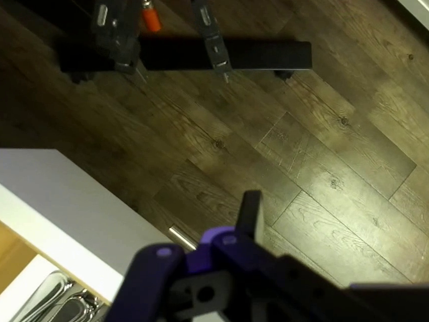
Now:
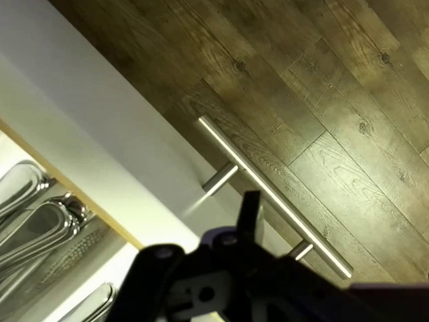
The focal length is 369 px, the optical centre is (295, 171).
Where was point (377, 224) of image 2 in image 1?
[361, 270]
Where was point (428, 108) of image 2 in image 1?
[389, 158]
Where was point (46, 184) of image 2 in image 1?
[70, 285]
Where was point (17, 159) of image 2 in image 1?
[50, 271]
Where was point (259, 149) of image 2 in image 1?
hidden
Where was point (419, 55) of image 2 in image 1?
[374, 115]
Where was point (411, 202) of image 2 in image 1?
[389, 245]
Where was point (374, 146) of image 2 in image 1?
[347, 199]
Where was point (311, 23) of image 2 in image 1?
[276, 101]
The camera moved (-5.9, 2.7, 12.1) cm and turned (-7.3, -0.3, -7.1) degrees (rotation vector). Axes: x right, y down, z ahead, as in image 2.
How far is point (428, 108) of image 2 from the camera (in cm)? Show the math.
Match in image 1: (389, 158)
Lens distortion: small
Without the rotation = (389, 158) rotated by (7.3, 0.3, 7.1) degrees = (396, 123)
Shift in x = 396 - 428 = -32 px
Pixels from centre = 396 - 295 = 101 px
Depth = (focal length * move right - pixels from centre * move ahead) / shift = (369 * (-5.9) - 101 * 12.1) / (-32) = (-2177.1 - 1222.1) / (-32) = -3399.2 / (-32) = 106.2 cm
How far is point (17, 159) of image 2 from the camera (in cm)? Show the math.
Match in image 1: (50, 271)
Lens distortion: small
Without the rotation = (50, 271) rotated by (7.3, 0.3, 7.1) degrees = (50, 192)
Shift in x = 50 - 17 = 33 px
Pixels from centre = 50 - 295 = -245 px
Depth = (focal length * move right - pixels from centre * move ahead) / shift = (369 * (-5.9) - (-245) * 12.1) / 33 = (-2177.1 - (-2964.5)) / 33 = 787.4 / 33 = 23.9 cm
